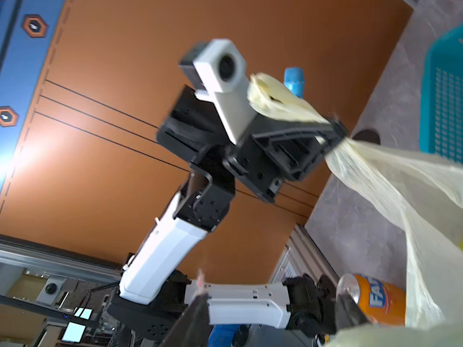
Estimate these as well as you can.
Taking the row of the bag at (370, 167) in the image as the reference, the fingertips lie below it.
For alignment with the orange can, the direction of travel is right.
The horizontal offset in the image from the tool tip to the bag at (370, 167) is 77 millimetres right.
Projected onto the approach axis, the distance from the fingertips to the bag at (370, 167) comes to 127 millimetres.
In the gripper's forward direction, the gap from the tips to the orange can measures 236 millimetres.
